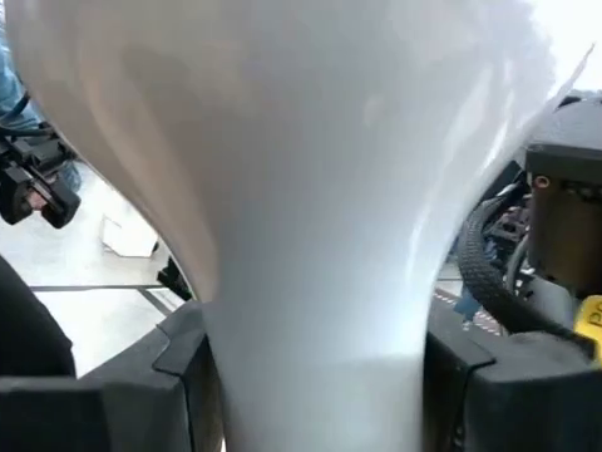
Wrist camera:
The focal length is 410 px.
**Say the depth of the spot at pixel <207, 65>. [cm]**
4.3 cm

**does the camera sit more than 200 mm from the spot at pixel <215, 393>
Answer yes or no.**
No

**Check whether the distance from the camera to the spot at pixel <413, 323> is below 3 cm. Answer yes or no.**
No

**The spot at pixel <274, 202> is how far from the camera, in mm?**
51 mm

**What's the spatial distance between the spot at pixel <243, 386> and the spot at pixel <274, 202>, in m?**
0.032 m

